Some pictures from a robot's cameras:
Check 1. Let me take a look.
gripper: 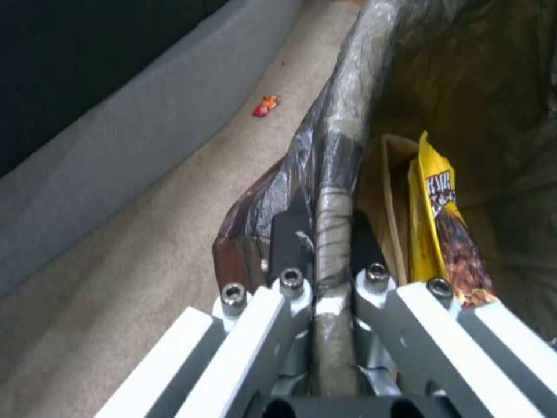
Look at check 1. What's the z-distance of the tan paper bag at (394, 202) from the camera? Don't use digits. Twenty-one centimetres
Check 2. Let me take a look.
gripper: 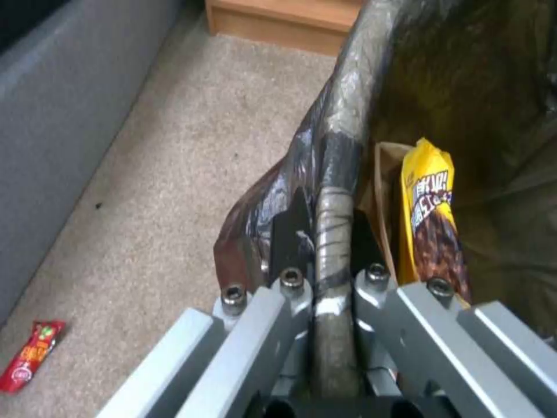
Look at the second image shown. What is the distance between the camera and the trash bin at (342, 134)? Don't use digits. Ten centimetres
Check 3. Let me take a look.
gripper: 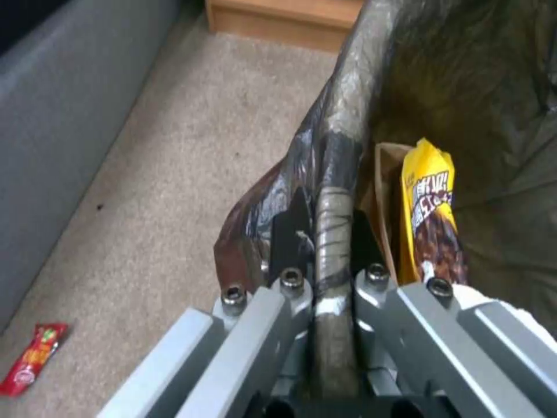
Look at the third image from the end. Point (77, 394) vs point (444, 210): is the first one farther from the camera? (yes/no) Yes
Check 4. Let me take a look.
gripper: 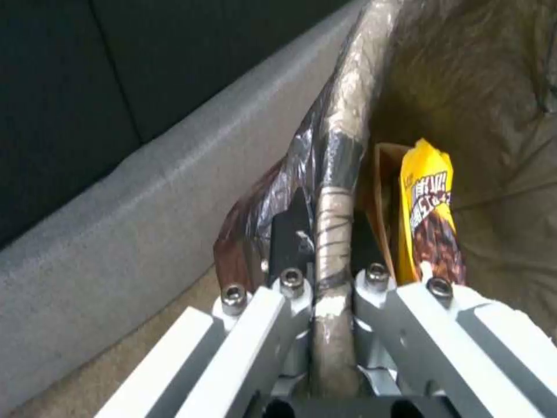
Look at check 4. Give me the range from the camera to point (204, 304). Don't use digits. Forty centimetres
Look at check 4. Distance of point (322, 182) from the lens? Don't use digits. Ten centimetres
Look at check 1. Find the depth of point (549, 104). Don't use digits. Nineteen centimetres
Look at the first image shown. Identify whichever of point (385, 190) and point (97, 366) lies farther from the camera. Point (97, 366)
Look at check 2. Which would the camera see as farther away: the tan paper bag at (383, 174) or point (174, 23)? Point (174, 23)
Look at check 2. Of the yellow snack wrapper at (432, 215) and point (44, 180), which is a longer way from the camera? Point (44, 180)
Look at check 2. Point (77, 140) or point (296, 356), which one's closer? Point (296, 356)
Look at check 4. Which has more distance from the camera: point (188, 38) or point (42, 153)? Point (188, 38)
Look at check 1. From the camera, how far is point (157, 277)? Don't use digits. Forty-nine centimetres
